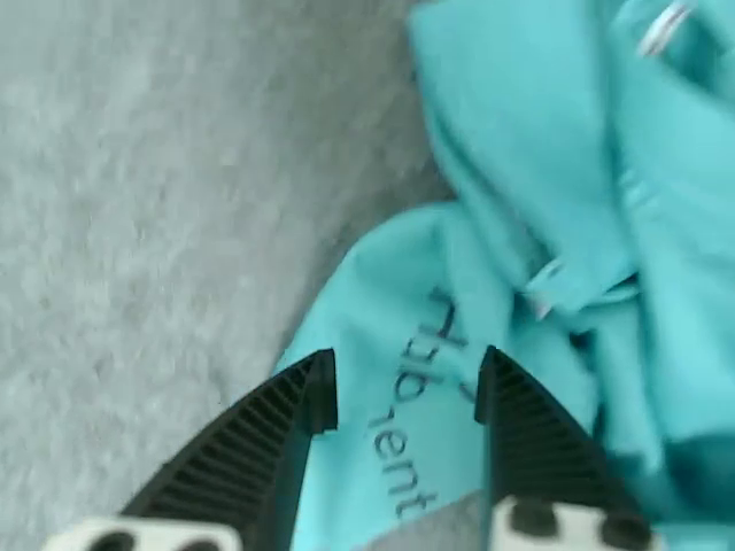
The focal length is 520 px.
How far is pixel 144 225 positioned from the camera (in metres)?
0.210

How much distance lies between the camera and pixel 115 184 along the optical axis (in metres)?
0.207

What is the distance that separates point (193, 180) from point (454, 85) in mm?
106

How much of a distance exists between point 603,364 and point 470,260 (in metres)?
0.058

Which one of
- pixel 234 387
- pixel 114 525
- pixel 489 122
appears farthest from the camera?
pixel 234 387

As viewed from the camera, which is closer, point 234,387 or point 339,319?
point 339,319

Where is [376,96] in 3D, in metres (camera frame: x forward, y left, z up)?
(0.193, -0.004, 0.067)

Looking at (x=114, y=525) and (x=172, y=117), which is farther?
(x=172, y=117)

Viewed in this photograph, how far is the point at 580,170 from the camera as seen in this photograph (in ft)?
0.570

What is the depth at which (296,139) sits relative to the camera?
0.652 ft

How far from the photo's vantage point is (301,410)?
0.364 feet

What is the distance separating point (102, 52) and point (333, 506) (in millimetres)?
202

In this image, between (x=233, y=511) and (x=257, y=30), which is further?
(x=257, y=30)

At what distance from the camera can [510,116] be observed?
0.178 meters

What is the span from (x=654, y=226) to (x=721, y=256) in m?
0.020

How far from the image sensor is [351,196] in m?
0.201

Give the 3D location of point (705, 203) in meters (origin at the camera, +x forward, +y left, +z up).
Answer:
(0.149, -0.097, 0.021)

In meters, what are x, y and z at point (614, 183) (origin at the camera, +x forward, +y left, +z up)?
(0.170, -0.082, 0.031)

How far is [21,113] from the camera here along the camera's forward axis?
20.5 centimetres

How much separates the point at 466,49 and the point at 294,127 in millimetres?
68

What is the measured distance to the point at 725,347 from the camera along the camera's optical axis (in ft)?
0.514

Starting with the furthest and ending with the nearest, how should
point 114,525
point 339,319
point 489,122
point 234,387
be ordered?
1. point 234,387
2. point 339,319
3. point 489,122
4. point 114,525
